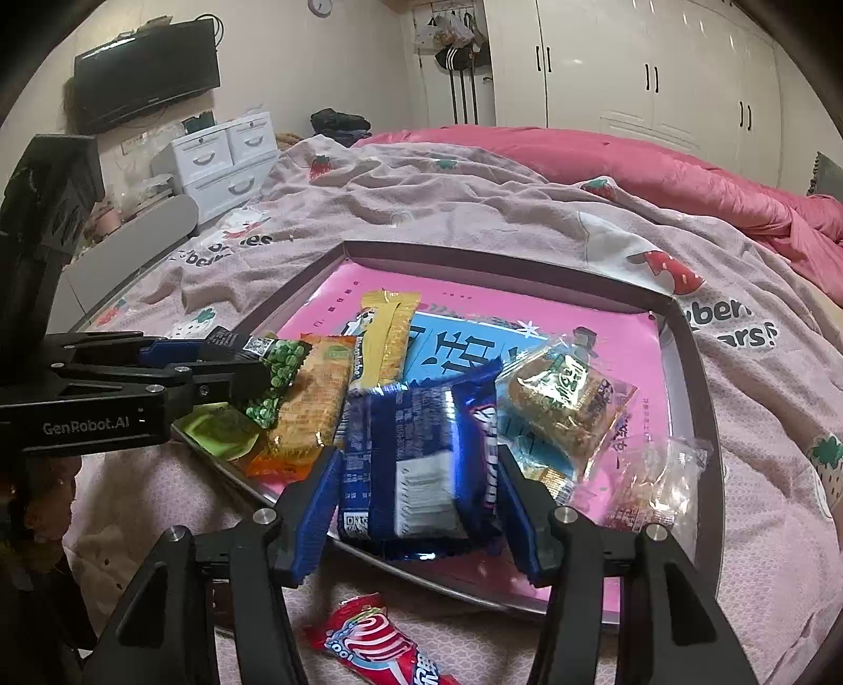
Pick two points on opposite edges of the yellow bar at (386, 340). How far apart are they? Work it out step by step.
Physical span ≈ 2.8 cm
Opposite edges: (360, 334), (407, 345)
Apparent span = √((407 − 360)² + (345 − 334)²) = 48 px
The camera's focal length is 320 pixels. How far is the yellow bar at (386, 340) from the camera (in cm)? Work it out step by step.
Depth = focal length × physical span / apparent span = 320 × 2.8 / 48 = 18.7 cm
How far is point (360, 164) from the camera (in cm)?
50.1
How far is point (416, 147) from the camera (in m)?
0.517
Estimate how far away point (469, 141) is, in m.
0.531
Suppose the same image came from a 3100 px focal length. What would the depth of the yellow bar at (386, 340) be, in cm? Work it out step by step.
Depth = focal length × physical span / apparent span = 3100 × 2.8 / 48 = 180.8 cm
